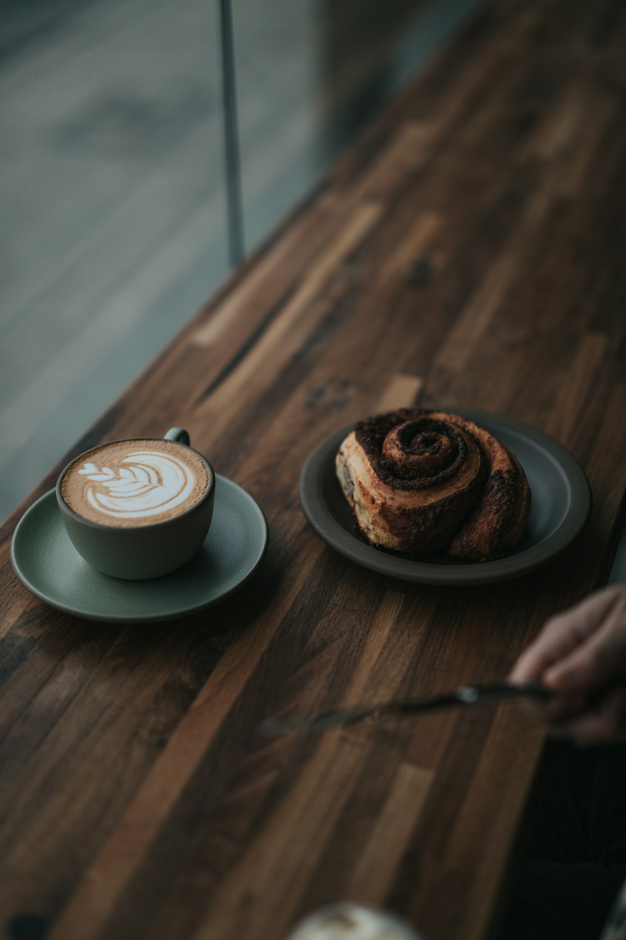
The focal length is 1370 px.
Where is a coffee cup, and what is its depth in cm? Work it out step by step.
Location: (137, 505)
Edges: (66, 527), (214, 480)
Size in pixels = sqrt((214 - 66)^2 + (527 - 480)^2) = 155 px
True size: about 9.5 cm
Depth = focal length * true size / size in pixels = 1370 * 9.5 / 155 = 84.0 cm
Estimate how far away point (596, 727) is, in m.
0.74
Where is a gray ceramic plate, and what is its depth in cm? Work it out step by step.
Location: (534, 543)
Edges: (309, 521), (590, 501)
Size in pixels = sqrt((590 - 309)^2 + (521 - 501)^2) = 282 px
True size: about 18.4 cm
Depth = focal length * true size / size in pixels = 1370 * 18.4 / 282 = 89.4 cm
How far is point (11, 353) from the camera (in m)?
1.17
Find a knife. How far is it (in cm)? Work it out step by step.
Location: (408, 708)
Edges: (259, 731), (552, 691)
Size in pixels = sqrt((552 - 259)^2 + (731 - 691)^2) = 296 px
True size: about 15.7 cm
Depth = focal length * true size / size in pixels = 1370 * 15.7 / 296 = 72.7 cm
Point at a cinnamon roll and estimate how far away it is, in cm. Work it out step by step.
Location: (434, 485)
Edges: (338, 451), (528, 517)
Size in pixels = sqrt((528 - 338)^2 + (517 - 451)^2) = 201 px
True size: about 12.6 cm
Depth = focal length * true size / size in pixels = 1370 * 12.6 / 201 = 85.9 cm
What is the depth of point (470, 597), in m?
0.87
